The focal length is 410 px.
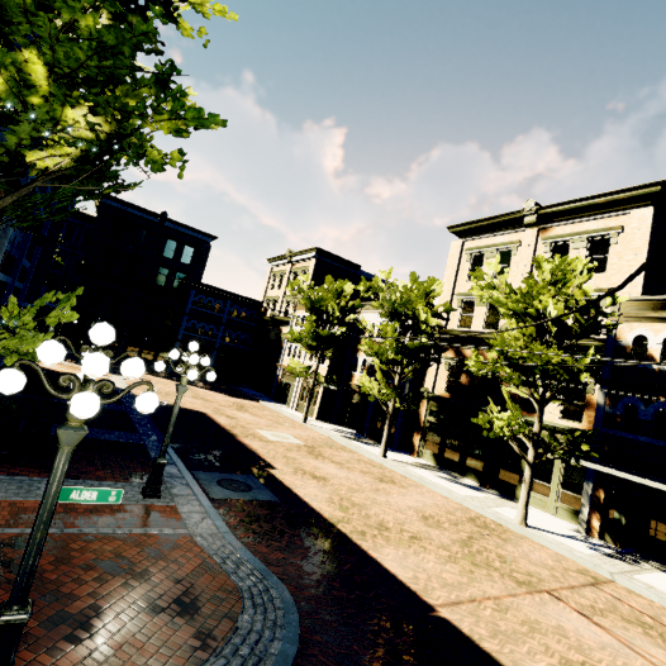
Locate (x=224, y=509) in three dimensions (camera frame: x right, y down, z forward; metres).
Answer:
(-2.71, 4.38, 10.24)

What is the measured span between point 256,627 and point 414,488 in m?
12.7

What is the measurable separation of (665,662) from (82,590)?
10.8 meters

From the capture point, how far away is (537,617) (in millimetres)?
8894

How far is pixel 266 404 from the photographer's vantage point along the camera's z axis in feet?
110

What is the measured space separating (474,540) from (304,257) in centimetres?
3185

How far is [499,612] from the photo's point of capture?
342 inches

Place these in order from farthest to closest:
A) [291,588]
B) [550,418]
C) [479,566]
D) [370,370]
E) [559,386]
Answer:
[370,370] → [550,418] → [559,386] → [479,566] → [291,588]

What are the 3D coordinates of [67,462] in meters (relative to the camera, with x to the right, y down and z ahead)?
(-2.68, 1.30, 4.09)

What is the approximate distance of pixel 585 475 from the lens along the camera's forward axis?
55.6 ft

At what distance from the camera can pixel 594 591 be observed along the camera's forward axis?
1116cm

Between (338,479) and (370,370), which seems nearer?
(338,479)

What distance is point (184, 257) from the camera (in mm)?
42187

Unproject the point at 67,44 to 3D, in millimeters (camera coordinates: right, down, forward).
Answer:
(-2416, -2624, 3522)

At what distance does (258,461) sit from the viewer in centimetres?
1560

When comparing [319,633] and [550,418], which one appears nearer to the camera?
[319,633]

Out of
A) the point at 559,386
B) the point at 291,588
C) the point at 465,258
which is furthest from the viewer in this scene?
the point at 465,258

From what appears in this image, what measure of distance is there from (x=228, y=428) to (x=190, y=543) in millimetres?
12766

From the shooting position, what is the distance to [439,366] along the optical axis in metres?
25.5

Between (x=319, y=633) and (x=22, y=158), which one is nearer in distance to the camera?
(x=22, y=158)

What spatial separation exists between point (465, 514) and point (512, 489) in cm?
581

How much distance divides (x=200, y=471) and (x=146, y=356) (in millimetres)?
31813

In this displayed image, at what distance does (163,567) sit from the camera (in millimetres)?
6878
